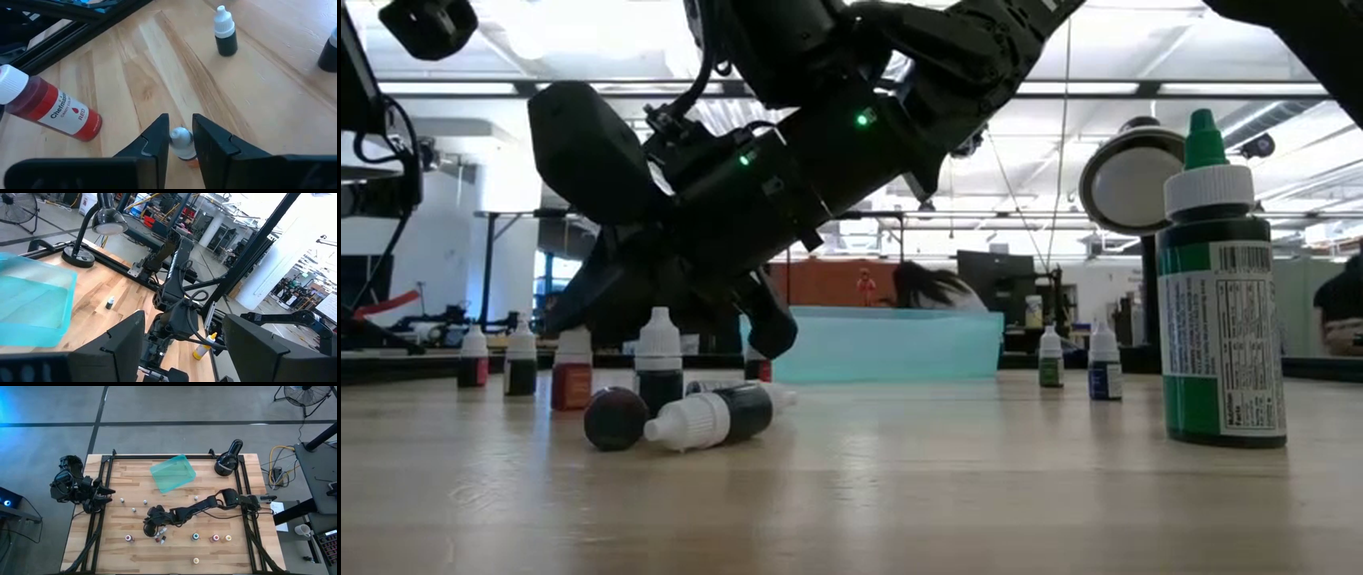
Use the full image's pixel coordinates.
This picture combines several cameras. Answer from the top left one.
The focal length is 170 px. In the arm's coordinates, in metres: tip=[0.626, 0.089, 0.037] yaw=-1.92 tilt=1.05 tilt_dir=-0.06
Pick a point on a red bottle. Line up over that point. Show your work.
Red bottle: at (52, 107)
Spot straight below the gripper: (201, 142)
Gap right in the image ~ -0.103 m
Gap up in the image ~ 0.024 m
Image right, in the arm's axes = (cos(yaw), sin(yaw)) = (cos(-1.92), sin(-1.92)) = (-0.342, -0.940)
Image up, in the arm's axes = (-sin(yaw), cos(yaw)) = (0.940, -0.342)
Move = gap right * image right + gap up * image up = -0.103 * (-0.342, -0.940) + 0.024 * (0.940, -0.342) = (0.058, 0.089) m
Target = tip + move = (0.626, 0.089) + (0.058, 0.089) = (0.684, 0.178) m
Distance to move = sqrt(0.058**2 + 0.089**2) = 0.106 m
Lined up before moving (within 0.02 m)? 0.106 >= 0.02, so no
